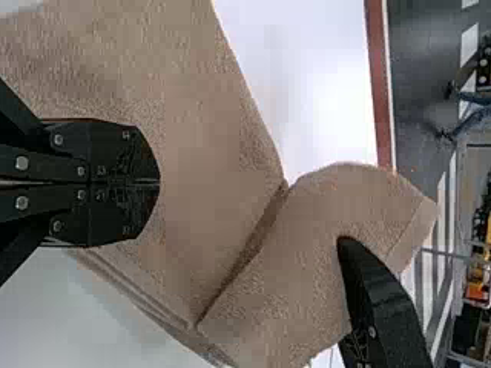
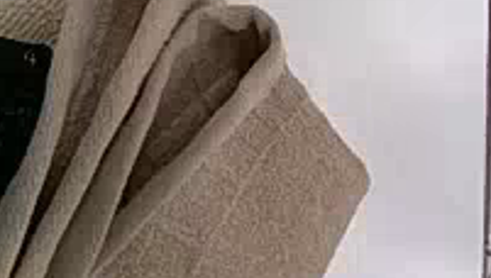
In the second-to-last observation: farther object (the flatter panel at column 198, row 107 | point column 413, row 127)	point column 413, row 127
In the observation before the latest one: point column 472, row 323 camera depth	7.51 meters
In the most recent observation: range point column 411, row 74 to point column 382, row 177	0.09 meters
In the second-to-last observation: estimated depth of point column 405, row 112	3.48 meters
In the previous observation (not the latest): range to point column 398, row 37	3.11 meters
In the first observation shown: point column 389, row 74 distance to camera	2.99 meters
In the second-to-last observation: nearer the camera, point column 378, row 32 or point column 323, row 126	point column 323, row 126
